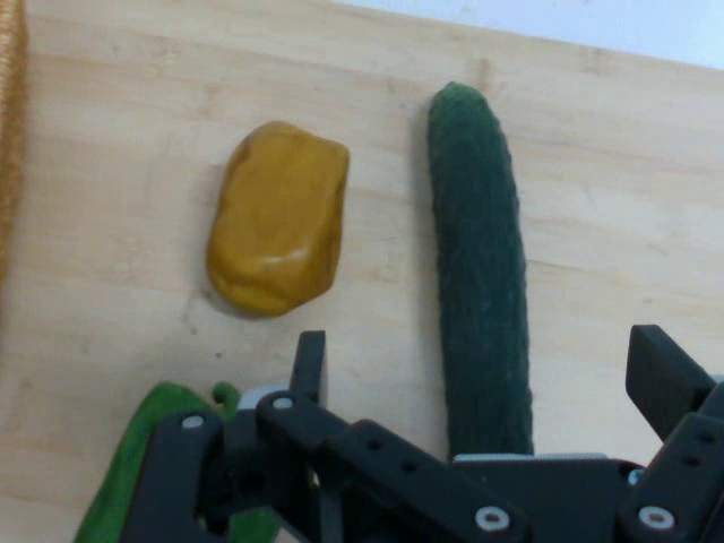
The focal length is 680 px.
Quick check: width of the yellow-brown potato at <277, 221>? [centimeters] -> 5.5cm
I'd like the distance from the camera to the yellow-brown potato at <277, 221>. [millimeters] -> 284mm
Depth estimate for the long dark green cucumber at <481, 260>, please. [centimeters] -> 29.7cm
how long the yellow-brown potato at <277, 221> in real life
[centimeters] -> 8.6cm
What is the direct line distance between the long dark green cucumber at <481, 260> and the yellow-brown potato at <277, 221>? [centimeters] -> 8.9cm
